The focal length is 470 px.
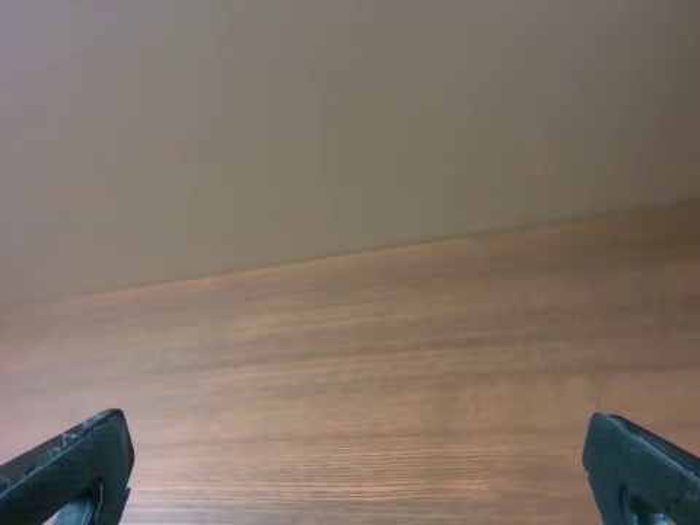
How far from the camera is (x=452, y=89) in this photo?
524 mm

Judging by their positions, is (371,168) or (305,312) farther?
(371,168)

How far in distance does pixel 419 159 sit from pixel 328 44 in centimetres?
16.6

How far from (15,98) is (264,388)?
512 mm

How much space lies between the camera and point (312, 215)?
0.632 m

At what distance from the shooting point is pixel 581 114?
20.25 inches

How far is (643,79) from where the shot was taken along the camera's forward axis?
0.486 m

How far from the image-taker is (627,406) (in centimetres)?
31.0

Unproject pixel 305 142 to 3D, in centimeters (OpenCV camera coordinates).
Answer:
(-5.4, -14.8, 58.3)

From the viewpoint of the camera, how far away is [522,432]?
314 mm

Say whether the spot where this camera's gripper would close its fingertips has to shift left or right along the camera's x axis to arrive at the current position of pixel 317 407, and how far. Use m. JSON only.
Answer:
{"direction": "left", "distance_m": 0.030}

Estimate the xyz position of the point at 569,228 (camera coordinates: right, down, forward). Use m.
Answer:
(0.265, -0.041, 0.558)

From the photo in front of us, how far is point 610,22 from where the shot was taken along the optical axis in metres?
0.466

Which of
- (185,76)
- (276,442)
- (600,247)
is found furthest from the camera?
(185,76)

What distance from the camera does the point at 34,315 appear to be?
2.453ft

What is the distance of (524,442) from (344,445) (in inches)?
4.95

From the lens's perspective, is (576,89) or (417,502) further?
(576,89)

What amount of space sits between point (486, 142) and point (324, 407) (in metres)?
0.353

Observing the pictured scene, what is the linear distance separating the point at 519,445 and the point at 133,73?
57.6 cm

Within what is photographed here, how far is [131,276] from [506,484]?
634 mm

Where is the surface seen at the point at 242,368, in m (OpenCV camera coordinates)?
(-0.105, 0.104, 0.470)

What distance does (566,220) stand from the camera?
0.574 meters

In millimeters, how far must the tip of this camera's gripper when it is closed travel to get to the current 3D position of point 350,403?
300

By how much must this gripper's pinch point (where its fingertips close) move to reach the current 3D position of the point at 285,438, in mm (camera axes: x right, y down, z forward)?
(-53, 101, 273)

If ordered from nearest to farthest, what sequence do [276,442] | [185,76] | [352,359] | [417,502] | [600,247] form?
[417,502]
[276,442]
[352,359]
[600,247]
[185,76]

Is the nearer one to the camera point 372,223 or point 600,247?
point 600,247

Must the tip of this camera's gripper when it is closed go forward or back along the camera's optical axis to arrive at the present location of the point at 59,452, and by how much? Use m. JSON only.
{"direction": "back", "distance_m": 0.020}
